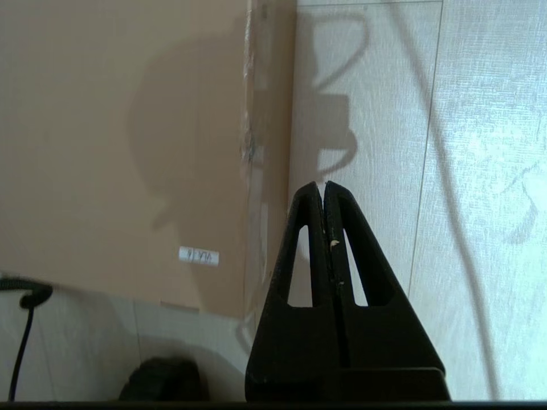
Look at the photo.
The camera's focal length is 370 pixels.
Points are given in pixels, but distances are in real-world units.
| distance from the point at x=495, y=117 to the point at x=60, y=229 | 472 millimeters. |
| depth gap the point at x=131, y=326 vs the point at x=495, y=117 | 228 millimeters. |
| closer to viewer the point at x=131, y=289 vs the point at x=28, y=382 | The point at x=131, y=289. |
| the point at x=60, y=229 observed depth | 393 millimeters. |
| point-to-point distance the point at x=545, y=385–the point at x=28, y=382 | 872 millimeters. |
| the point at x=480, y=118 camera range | 380 millimeters. |
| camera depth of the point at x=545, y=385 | 420 millimeters. |
